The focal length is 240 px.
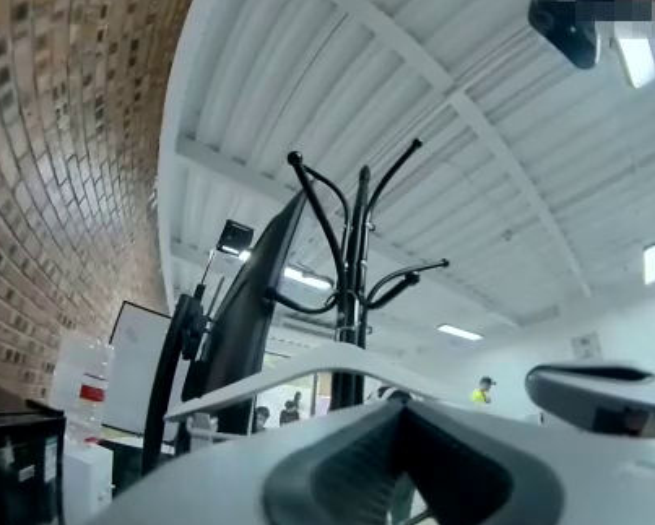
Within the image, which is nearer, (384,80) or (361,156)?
(384,80)

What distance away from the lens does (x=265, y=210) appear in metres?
2.345

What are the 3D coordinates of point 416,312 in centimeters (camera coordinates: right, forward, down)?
(146.3, 382.1, 84.1)

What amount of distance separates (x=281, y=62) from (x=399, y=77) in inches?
27.11

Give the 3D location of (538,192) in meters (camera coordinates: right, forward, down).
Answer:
(1.718, 1.542, -0.639)

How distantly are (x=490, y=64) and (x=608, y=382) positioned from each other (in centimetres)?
160.7

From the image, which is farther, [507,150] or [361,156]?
[361,156]

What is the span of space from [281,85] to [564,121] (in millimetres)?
1867

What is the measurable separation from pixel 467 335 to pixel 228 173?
375.1cm

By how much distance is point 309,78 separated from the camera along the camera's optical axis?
4.409 ft

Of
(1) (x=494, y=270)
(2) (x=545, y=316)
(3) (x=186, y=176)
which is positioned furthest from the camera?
(2) (x=545, y=316)

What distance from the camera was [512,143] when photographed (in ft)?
4.318

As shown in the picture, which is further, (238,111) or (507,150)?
(238,111)

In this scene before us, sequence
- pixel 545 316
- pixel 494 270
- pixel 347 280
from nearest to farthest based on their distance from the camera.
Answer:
1. pixel 347 280
2. pixel 494 270
3. pixel 545 316

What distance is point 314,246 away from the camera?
270.1 cm

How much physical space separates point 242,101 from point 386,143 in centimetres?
100.6

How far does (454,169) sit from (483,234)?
0.876m

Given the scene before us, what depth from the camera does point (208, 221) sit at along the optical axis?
2.596 m

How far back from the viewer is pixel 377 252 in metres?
2.384

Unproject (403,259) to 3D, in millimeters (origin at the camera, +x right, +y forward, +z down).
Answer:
(800, 2508, -41)

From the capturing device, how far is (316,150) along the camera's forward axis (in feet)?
5.779

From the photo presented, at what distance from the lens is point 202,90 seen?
1.470m

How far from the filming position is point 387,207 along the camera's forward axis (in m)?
2.075
